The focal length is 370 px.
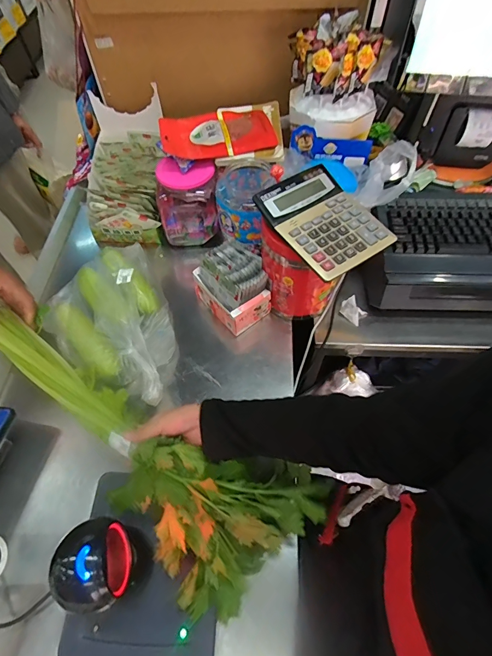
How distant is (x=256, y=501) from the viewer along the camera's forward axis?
19.04 inches

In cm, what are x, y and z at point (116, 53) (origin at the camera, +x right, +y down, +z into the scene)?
(-27.1, -57.3, 76.2)

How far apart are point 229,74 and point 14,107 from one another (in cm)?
72.8

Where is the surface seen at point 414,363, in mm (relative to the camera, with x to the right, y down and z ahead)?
(387, 82, 839)

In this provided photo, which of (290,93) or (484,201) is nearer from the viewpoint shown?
(484,201)

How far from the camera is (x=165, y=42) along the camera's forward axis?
0.738m

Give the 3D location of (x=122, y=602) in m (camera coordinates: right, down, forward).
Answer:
(-0.169, 0.376, 0.499)

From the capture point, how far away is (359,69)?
647 mm

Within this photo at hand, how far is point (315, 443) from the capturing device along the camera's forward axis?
17.03 inches

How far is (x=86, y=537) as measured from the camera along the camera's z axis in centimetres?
43.0

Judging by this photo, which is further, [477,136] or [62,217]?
[62,217]

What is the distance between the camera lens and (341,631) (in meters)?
0.409

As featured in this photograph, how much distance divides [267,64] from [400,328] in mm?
601

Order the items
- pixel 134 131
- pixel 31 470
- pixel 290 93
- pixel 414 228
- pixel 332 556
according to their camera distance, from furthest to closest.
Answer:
pixel 134 131, pixel 290 93, pixel 414 228, pixel 31 470, pixel 332 556

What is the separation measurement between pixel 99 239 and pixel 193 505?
632 mm

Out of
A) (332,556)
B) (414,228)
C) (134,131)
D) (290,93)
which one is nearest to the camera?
(332,556)

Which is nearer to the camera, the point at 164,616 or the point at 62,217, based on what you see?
the point at 164,616

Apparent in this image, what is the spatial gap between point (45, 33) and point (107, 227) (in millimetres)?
1349

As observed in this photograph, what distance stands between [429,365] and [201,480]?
60.7cm

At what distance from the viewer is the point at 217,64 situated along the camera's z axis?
76.7 cm

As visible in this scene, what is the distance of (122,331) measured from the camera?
635mm

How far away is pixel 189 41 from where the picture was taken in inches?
28.90

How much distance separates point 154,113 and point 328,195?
0.477m
